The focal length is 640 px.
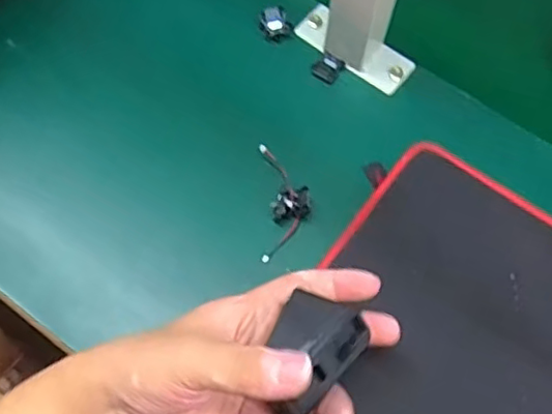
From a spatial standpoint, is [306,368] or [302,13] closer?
[306,368]

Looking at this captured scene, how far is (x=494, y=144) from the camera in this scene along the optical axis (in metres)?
0.512

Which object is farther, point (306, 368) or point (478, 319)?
point (478, 319)

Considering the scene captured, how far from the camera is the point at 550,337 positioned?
445 mm

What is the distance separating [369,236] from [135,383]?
0.710 ft

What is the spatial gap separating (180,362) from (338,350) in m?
0.091

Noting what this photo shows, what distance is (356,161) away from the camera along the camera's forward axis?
492mm

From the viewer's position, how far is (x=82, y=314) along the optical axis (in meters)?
0.457

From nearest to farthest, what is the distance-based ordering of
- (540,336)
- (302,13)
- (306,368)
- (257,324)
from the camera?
(306,368) < (257,324) < (540,336) < (302,13)

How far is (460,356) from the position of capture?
1.477 ft

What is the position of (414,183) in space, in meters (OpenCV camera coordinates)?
(0.106, -0.018, 0.486)

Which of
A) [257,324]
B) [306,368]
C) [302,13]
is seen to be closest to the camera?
[306,368]

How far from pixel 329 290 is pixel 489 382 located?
0.148 meters

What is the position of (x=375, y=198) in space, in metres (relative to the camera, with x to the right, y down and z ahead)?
(0.075, -0.007, 0.481)

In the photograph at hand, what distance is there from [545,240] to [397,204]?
11.0 cm

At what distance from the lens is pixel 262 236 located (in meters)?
0.471

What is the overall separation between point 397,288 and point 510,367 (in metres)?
0.094

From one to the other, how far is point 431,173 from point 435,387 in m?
0.158

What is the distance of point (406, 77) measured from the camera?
0.523 m

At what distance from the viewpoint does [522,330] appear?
449 mm

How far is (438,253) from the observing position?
1.550ft

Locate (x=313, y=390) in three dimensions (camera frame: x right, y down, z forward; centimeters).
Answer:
(2.0, 10.0, 34.6)

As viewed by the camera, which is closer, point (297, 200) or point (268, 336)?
point (268, 336)
